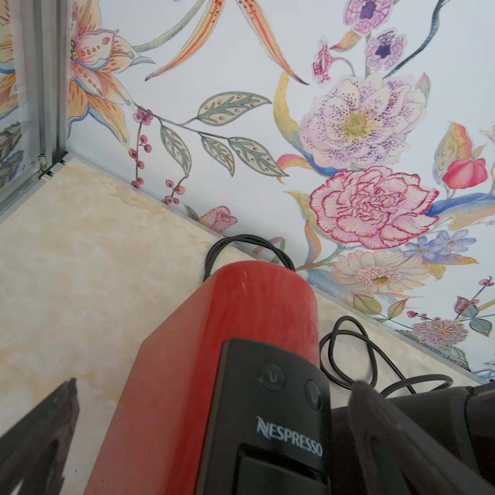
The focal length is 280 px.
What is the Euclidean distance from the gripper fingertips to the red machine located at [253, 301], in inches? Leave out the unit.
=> 2.6
